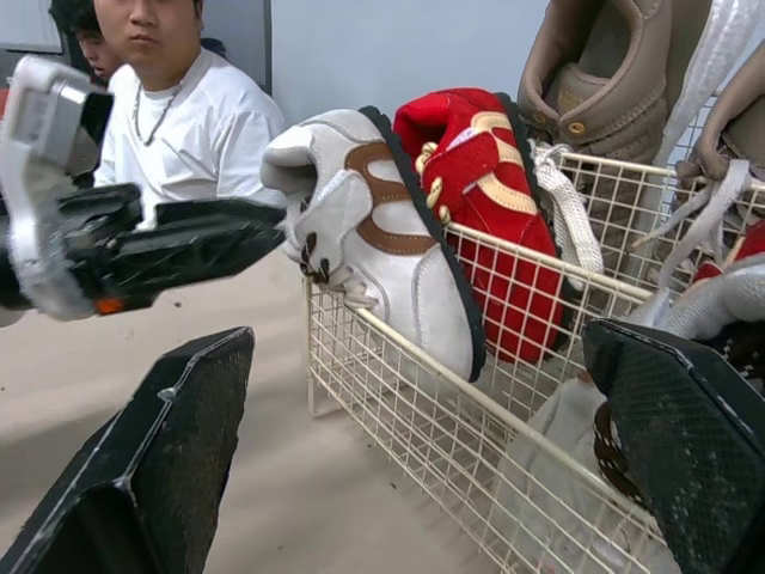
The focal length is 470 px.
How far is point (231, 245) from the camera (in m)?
0.214
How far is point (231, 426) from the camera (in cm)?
8.7
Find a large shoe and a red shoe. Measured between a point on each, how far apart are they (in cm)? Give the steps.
Large shoe: at (365, 236), depth ≈ 22.5 cm
Red shoe: at (473, 166), depth ≈ 24.2 cm
Offset in the image plane ≈ 6.8 cm
Depth offset = 24.2 − 22.5 = 1.7 cm
Total distance = √(offset in the image plane² + depth offset²) = √(6.8² + 1.7²) = 7.0 cm
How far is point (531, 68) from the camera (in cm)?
27.3
